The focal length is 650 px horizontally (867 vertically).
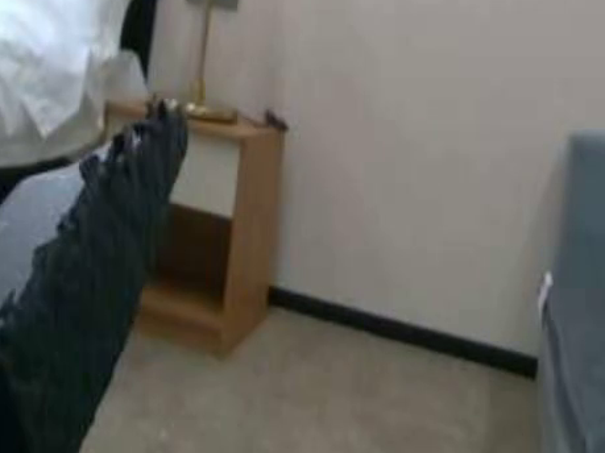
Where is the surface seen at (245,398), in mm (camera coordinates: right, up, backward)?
(-123, -295, -1562)

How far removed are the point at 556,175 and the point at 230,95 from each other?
100.7 cm

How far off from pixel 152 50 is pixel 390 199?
0.83 meters

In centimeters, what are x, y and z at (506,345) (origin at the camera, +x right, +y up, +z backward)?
(60.7, -26.6, -187.3)

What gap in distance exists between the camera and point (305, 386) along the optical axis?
1650 millimetres

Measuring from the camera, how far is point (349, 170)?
1.95 metres

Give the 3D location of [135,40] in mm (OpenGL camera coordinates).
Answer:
(-507, 434, -2026)

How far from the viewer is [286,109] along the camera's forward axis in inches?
77.93

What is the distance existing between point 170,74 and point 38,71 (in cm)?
64.1

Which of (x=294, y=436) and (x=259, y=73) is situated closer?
(x=294, y=436)

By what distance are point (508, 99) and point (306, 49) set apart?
0.62 meters

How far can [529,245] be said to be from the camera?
1.82 meters

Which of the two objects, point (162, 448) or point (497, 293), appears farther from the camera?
point (497, 293)

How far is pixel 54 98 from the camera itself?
4.807ft

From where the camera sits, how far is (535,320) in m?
1.84

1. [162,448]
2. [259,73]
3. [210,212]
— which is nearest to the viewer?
[162,448]

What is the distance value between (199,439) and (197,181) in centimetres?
49.0

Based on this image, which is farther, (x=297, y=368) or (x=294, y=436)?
(x=297, y=368)

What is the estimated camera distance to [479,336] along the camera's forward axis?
1.89 meters

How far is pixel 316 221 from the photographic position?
1.99 metres

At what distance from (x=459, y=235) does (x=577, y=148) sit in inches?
15.77

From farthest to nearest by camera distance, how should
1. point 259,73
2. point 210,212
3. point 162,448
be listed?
1. point 259,73
2. point 210,212
3. point 162,448

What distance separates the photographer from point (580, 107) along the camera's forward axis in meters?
1.73
